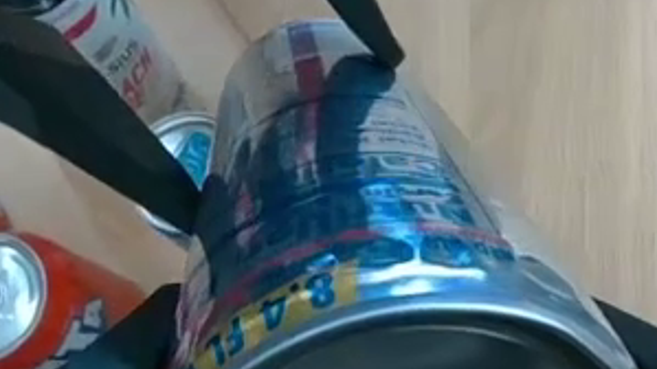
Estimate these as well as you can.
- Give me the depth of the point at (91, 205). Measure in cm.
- 44.6 cm.
